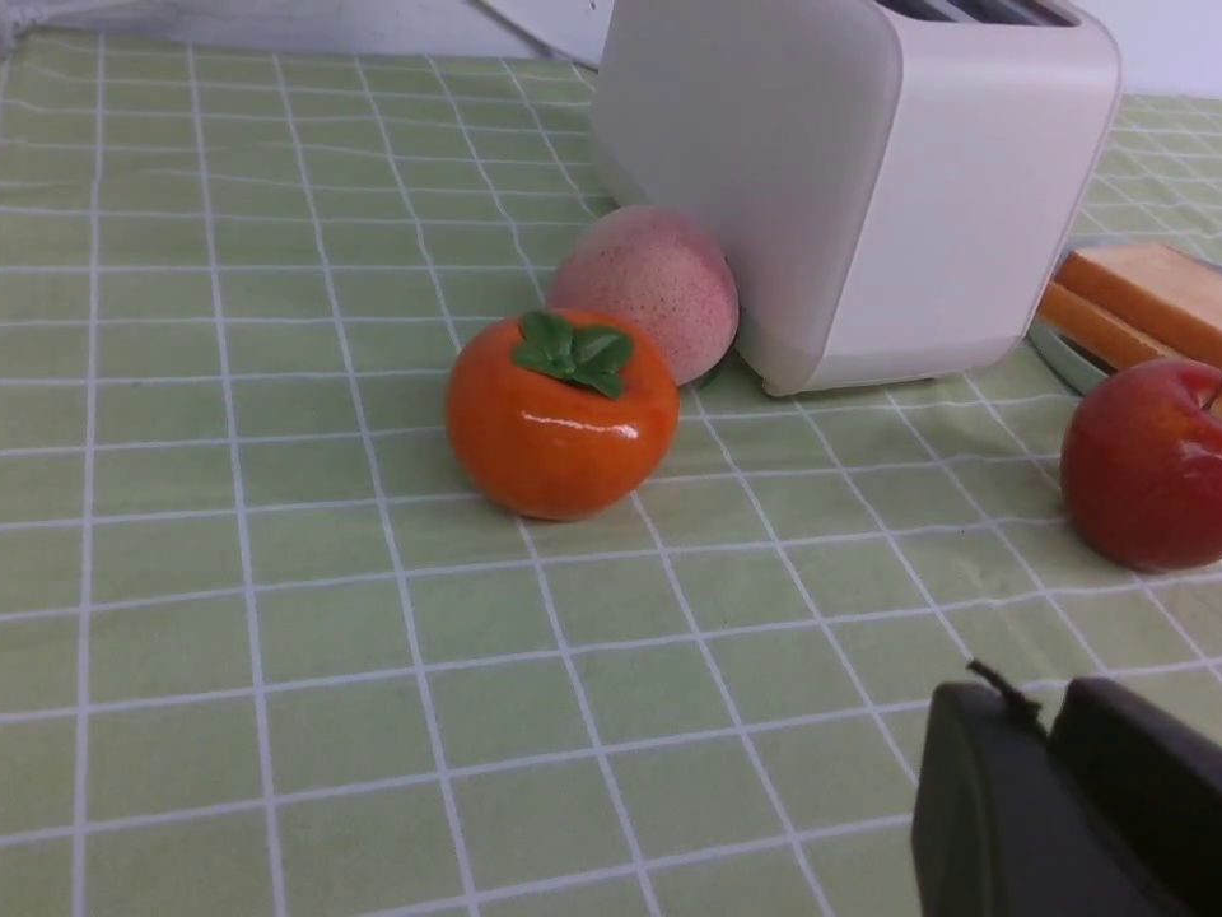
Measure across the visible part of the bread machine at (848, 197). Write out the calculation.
Physical size ≈ 20.7 cm
Edge pixels: (616, 197), (1082, 197)
Size in pixels = 1082 - 616 = 466 px
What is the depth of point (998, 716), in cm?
10.5
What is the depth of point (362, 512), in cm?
38.4
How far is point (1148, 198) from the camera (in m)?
0.731
